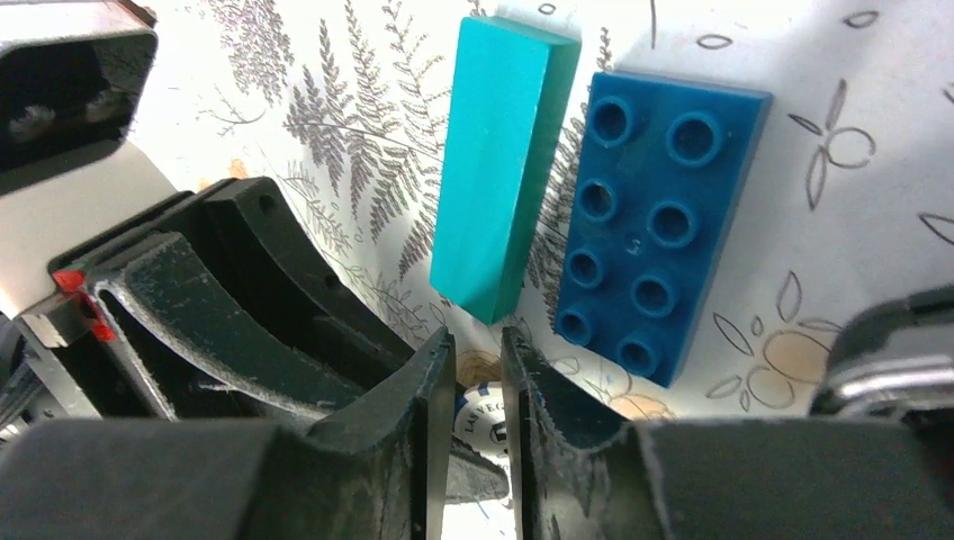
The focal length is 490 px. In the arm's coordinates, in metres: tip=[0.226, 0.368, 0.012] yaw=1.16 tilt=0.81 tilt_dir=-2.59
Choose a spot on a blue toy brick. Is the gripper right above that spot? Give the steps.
Blue toy brick: pixel (674, 129)
Spot straight below the gripper: (496, 324)
Gap right in the picture ≈ 0.051 m
Gap up in the picture ≈ 0.067 m
Picture right, in the arm's axes = (cos(yaw), sin(yaw)) = (cos(1.16), sin(1.16)) = (0.399, 0.917)
Picture up, in the arm's axes = (-sin(yaw), cos(yaw)) = (-0.917, 0.399)
Move = gap right × picture right + gap up × picture up = 0.051 × (0.399, 0.917) + 0.067 × (-0.917, 0.399) = (-0.041, 0.073) m
New position = tip + move = (0.226, 0.368) + (-0.041, 0.073) = (0.185, 0.441) m
Length of the move = √((-0.041)² + 0.073²) = 0.084 m
Lined up (within 0.02 m)? 0.084 ≥ 0.02, so no
